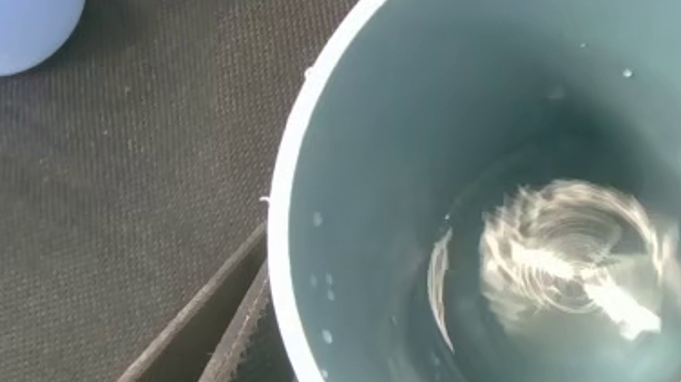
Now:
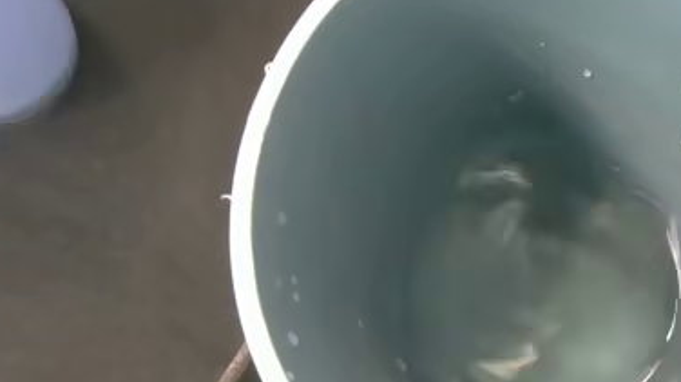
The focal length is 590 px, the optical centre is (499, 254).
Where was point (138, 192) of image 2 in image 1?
[144, 165]
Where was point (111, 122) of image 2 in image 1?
[118, 83]
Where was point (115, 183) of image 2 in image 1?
[118, 154]
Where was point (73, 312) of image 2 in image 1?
[64, 301]
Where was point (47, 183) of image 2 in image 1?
[44, 151]
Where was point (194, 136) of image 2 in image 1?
[211, 102]
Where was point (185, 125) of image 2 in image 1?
[201, 89]
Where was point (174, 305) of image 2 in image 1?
[178, 298]
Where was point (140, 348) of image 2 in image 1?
[137, 347]
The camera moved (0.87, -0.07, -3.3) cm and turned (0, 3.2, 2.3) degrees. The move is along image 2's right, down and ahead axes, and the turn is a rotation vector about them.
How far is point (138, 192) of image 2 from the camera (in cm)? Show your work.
Match in image 1: (144, 165)
Lens distortion: small
Without the rotation = (144, 165) rotated by (0, -3.2, -2.3) degrees = (94, 177)
Shift in x = 94 − 138 = -44 px
Pixels from centre = 94 − 499 = -405 px
Depth = (focal length × move right − pixels from centre × move ahead) ÷ shift = (590 × 0.87 − (-405) × (-3.3)) ÷ (-44) = (513.3 − 1336.5) ÷ (-44) = -823.2 ÷ (-44) = 18.7 cm
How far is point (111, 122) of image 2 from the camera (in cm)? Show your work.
Match in image 1: (118, 83)
Lens distortion: small
Without the rotation = (118, 83) rotated by (0, -3.2, -2.3) degrees = (63, 93)
Shift in x = 63 − 111 = -48 px
Pixels from centre = 63 − 499 = -436 px
Depth = (focal length × move right − pixels from centre × move ahead) ÷ shift = (590 × 0.87 − (-436) × (-3.3)) ÷ (-48) = (513.3 − 1438.8) ÷ (-48) = -925.5 ÷ (-48) = 19.3 cm
